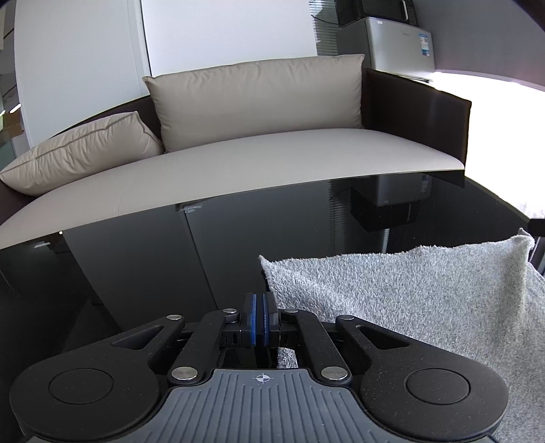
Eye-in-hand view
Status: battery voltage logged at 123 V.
checking depth order, the point at column 401, row 44 or the glossy black table at column 153, row 272 nearer the camera?
Answer: the glossy black table
Judging from the image, how far is the sofa at column 238, row 163 from the surface at column 243, row 124?
Answer: 42.4 cm
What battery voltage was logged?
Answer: The logged battery voltage was 123 V.
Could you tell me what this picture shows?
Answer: A robot gripper is in front of a glossy black surface with a grey cloth on it, and a light seat with cushions is behind.
what's the real distance the point at column 401, row 44 to the glossy black table at column 153, row 272
Answer: 158.9 cm
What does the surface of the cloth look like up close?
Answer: It has a fine, speckled, fuzzy texture.
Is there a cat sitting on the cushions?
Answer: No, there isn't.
distance camera the surface at column 276, row 379
Answer: 6.0 cm
